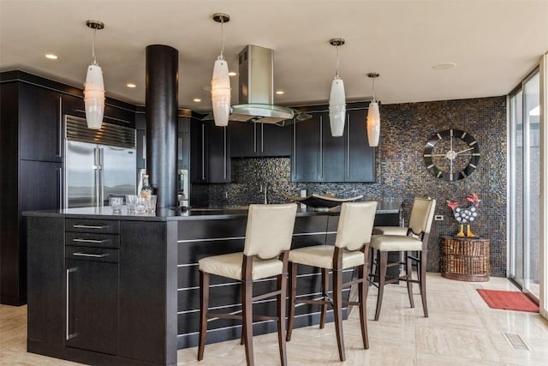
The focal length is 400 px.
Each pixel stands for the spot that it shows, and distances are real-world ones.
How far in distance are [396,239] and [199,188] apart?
13.2 ft

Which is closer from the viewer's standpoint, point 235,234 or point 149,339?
point 149,339

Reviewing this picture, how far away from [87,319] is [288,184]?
4166mm

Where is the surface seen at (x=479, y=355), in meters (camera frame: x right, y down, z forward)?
(1.48, 1.23, 2.89)

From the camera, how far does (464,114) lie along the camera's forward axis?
5738 mm

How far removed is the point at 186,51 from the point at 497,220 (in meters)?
4.65

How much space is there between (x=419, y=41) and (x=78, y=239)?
3.14 meters

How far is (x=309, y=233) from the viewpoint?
3410 millimetres

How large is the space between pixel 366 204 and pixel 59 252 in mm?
2209

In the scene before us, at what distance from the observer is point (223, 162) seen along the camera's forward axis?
6645mm

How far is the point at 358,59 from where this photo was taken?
3.96m

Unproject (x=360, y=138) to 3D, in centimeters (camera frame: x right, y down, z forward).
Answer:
(125, -64, 580)

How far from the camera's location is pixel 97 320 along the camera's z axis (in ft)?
8.96

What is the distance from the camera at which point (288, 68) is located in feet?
14.0

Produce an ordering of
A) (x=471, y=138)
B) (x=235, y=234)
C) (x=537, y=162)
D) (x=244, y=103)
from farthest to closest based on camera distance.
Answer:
1. (x=471, y=138)
2. (x=537, y=162)
3. (x=244, y=103)
4. (x=235, y=234)

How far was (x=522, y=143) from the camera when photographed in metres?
4.82

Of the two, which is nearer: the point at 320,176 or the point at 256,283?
the point at 256,283

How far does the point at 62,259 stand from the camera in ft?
9.32

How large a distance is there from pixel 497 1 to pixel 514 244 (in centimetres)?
376

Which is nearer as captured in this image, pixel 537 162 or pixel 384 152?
pixel 537 162

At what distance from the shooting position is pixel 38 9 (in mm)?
2850

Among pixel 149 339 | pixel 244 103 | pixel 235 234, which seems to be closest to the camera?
pixel 149 339

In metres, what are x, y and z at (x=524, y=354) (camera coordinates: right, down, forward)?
(1.82, 1.24, 2.93)
